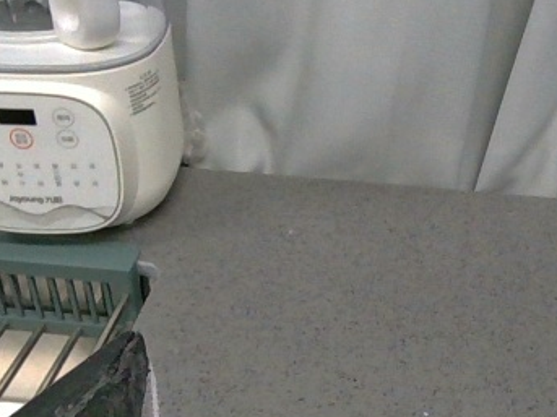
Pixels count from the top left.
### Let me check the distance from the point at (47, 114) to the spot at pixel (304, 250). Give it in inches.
9.8 in

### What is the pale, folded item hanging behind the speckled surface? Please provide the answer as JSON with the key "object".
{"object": "curtain"}

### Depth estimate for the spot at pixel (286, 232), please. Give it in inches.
25.2 in

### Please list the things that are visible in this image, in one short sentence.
A white kitchen appliance, a green slatted rack, a pale curtain, a speckled grey surface and a dark gripper tip are visible.

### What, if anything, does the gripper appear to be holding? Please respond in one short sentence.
The gripper does not appear to be holding anything.

